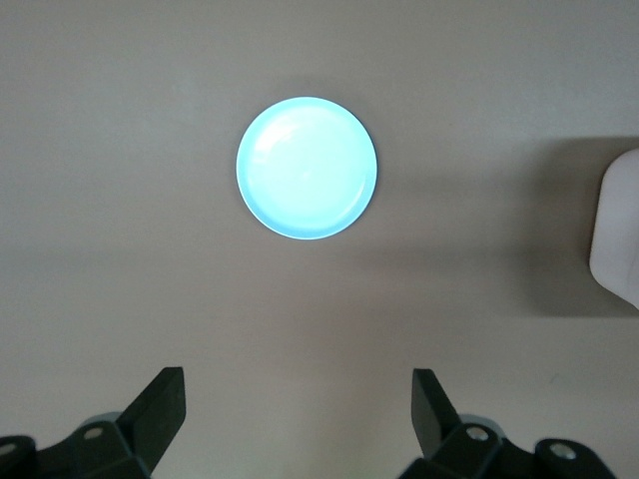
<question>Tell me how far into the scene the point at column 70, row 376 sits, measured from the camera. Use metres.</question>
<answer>It's 0.611m away.</answer>
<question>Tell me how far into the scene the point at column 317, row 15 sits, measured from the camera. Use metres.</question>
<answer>It's 0.485m away.</answer>
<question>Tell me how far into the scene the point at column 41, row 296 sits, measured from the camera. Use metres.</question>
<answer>It's 0.580m away.</answer>
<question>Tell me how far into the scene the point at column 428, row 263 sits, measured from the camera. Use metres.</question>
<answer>It's 0.558m away.</answer>
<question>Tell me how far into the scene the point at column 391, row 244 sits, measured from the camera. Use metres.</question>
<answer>It's 0.552m away.</answer>
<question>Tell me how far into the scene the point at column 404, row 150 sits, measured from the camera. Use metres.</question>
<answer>It's 0.521m away.</answer>
